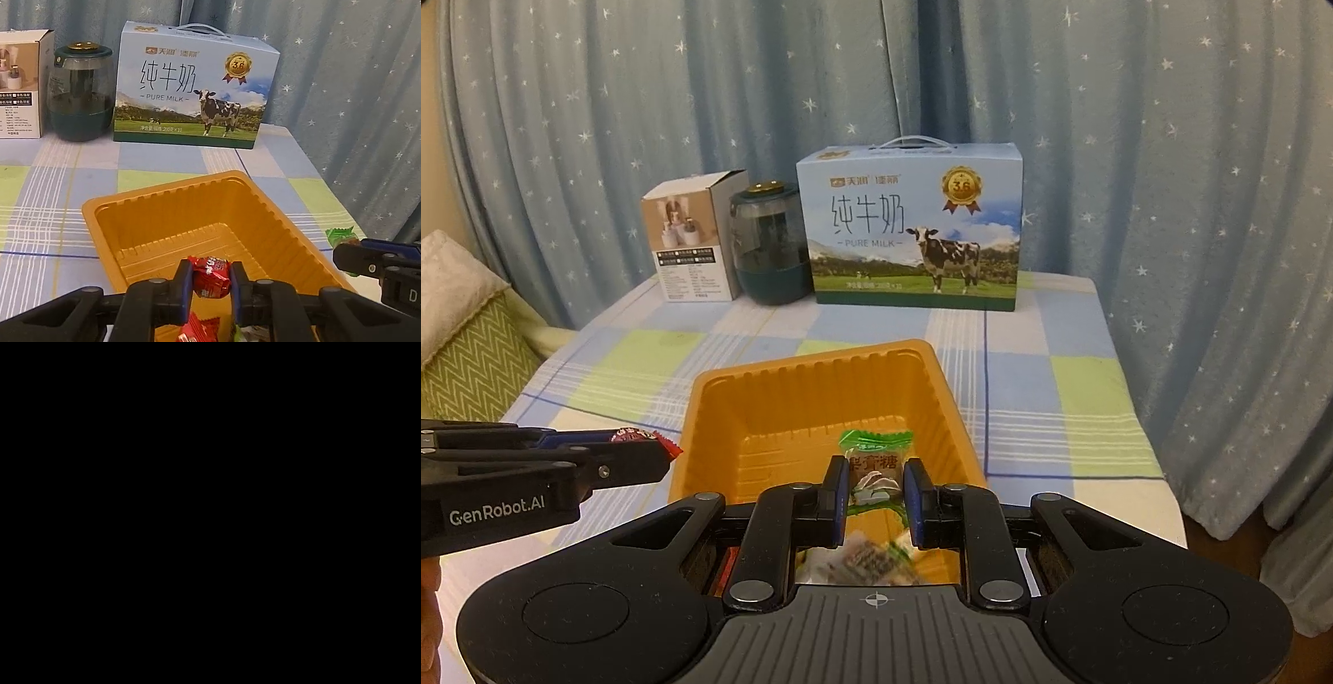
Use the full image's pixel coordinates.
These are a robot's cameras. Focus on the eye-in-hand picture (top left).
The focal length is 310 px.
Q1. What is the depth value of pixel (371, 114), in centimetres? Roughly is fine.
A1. I'd estimate 93 centimetres.

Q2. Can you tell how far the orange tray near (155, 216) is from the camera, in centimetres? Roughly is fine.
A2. It's roughly 35 centimetres from the lens.

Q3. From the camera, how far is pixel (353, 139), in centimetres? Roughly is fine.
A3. About 97 centimetres.

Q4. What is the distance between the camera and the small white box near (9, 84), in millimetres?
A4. 432 millimetres from the camera.

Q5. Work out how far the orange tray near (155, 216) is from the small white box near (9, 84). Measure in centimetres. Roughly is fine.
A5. 36 centimetres

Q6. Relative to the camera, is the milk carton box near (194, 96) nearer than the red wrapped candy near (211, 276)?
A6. No

